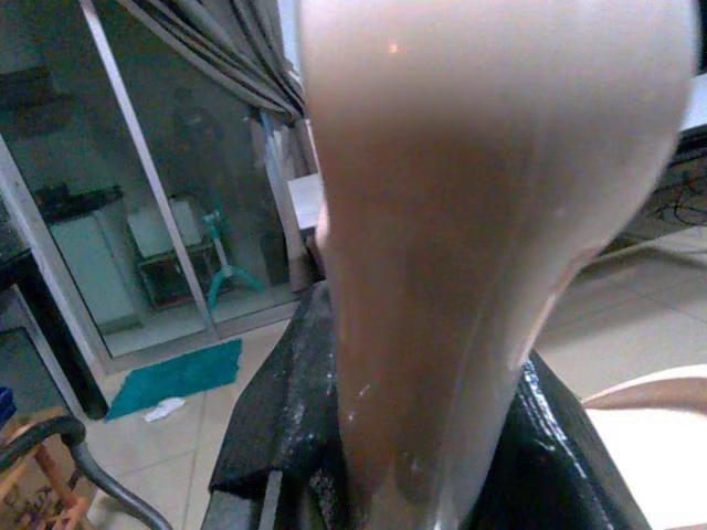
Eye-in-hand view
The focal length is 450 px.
range to pixel (559, 392) (cm): 6.6
distance between pixel (96, 466) and pixel (542, 414) (cm): 126.5
pixel (559, 392) to pixel (49, 464) dist (cm): 109.7
pixel (415, 218) distance to camera (cm): 5.6
viewer distance to pixel (489, 221) (cm): 5.5
camera depth of pixel (96, 466) (cm): 105.4
depth of pixel (607, 76) (cm): 4.8
